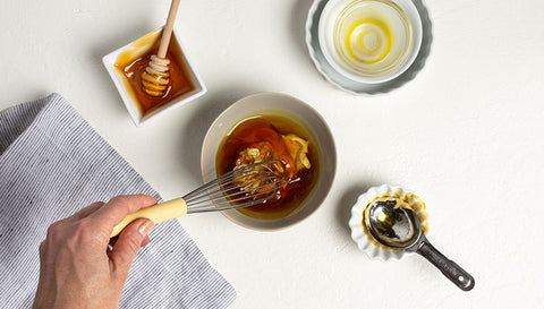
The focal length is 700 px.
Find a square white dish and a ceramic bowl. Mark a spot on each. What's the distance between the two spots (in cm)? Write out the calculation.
Square white dish: pixel (124, 84), depth: about 61.8 cm
Ceramic bowl: pixel (299, 119), depth: about 62.9 cm
Offset in the image plane: about 15.9 cm
Depth offset = 62.9 - 61.8 = 1.1 cm
Straight-line distance = sqrt(offset in the image plane^2 + depth offset^2) = sqrt(15.9^2 + 1.1^2) = 15.9 cm
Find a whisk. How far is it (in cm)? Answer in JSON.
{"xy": [217, 194], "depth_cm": 62.4}
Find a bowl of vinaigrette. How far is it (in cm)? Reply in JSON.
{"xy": [273, 142], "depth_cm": 63.7}
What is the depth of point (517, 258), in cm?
66.3
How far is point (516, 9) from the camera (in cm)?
65.9
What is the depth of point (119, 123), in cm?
64.0
